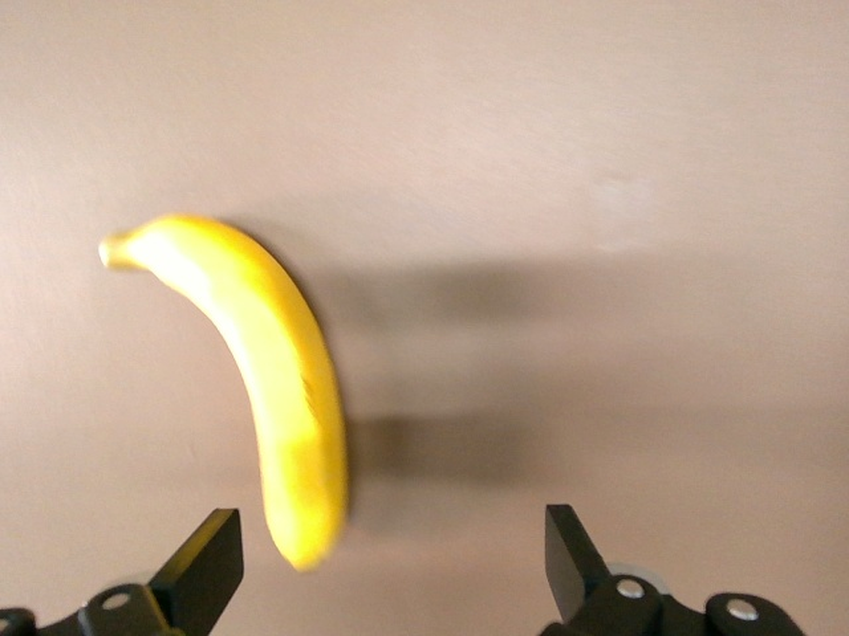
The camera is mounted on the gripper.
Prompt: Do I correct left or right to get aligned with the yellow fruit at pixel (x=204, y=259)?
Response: The answer is left.

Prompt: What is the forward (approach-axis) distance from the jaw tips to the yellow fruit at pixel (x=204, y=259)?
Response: Approximately 7.6 centimeters.

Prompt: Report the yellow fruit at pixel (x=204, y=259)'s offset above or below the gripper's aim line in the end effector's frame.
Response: It's 8.5 centimeters up.

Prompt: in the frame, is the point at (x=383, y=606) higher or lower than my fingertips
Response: In the frame, the point at (x=383, y=606) appears lower than the fingertips.

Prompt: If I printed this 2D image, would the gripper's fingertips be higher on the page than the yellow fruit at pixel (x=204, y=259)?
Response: No.

